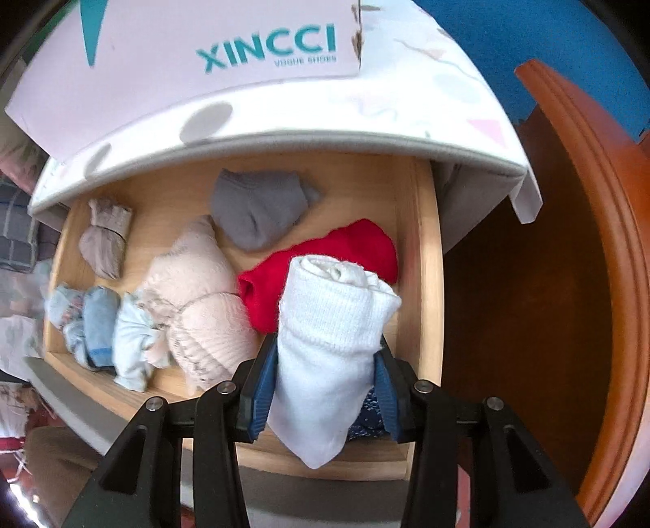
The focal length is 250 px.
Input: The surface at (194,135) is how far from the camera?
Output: ~112 mm
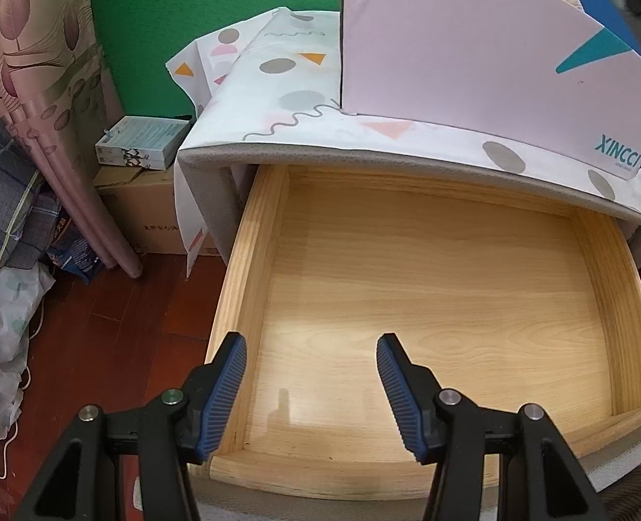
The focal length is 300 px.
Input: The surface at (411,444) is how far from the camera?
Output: ~70 mm
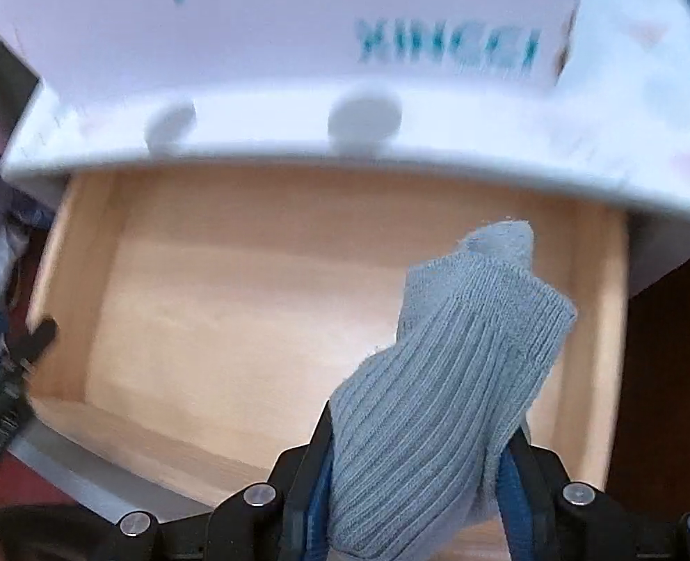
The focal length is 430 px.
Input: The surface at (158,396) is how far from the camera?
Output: ~317 mm
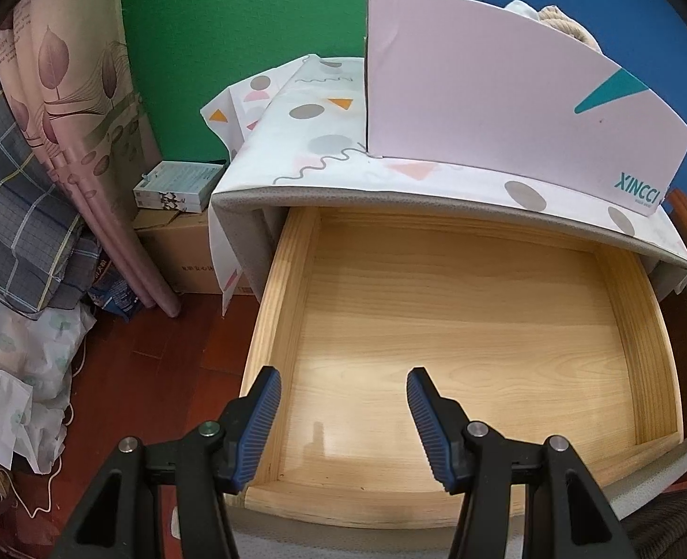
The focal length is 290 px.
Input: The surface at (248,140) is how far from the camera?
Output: ~206 mm
